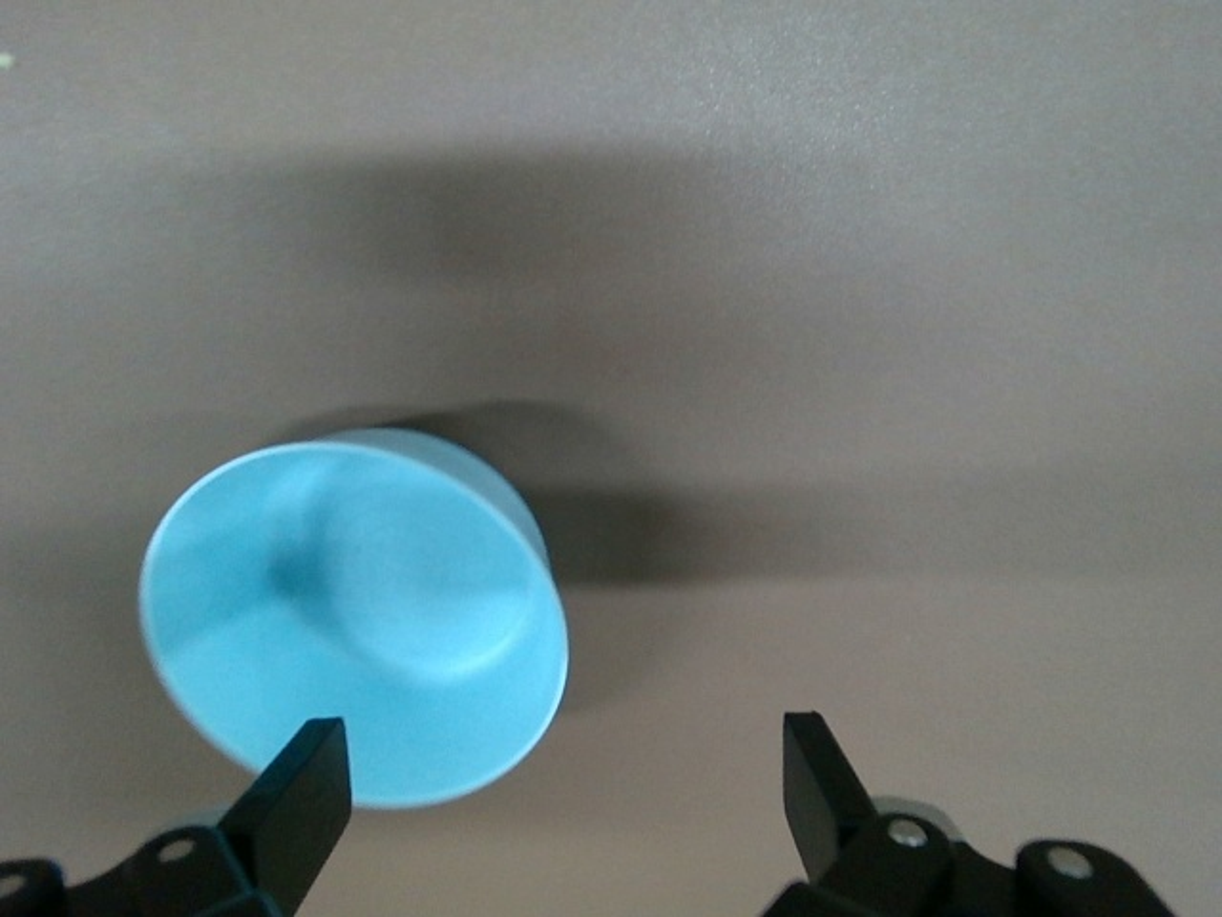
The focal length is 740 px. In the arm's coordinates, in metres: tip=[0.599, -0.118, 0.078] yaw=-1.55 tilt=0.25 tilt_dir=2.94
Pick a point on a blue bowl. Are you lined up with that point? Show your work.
Blue bowl: pixel (354, 642)
Where the gripper would land: (594, 551)
Offset right in the image ≈ -0.087 m
Offset up in the image ≈ -0.039 m
Image right, in the arm's axes = (cos(yaw), sin(yaw)) = (cos(-1.55), sin(-1.55)) = (0.021, -1.000)
Image up, in the arm's axes = (-sin(yaw), cos(yaw)) = (1.000, 0.021)
Move = offset right × image right + offset up × image up = -0.087 × (0.021, -1.000) + (-0.039) × (1.000, 0.021) = (-0.041, 0.086) m
Goal = tip + move = (0.599, -0.118) + (-0.041, 0.086) = (0.558, -0.032) m
Length of the move = √((-0.041)² + 0.086²) = 0.095 m
Lined up (within 0.02 m)? 0.095 ≥ 0.02, so no
